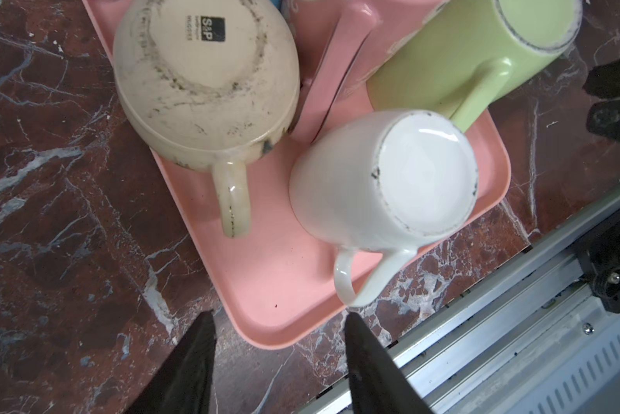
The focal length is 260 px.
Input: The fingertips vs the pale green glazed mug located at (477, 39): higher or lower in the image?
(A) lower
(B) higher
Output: A
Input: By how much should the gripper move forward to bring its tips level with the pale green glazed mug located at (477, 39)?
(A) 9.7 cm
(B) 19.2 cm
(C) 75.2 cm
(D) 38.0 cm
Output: A
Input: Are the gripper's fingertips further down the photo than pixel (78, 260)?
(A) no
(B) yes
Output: B
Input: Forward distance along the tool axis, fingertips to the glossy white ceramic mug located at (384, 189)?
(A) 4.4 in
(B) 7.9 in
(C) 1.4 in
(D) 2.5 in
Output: C
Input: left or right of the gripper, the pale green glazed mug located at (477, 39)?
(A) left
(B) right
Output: B
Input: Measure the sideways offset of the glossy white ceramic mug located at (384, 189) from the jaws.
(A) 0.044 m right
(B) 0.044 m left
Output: A
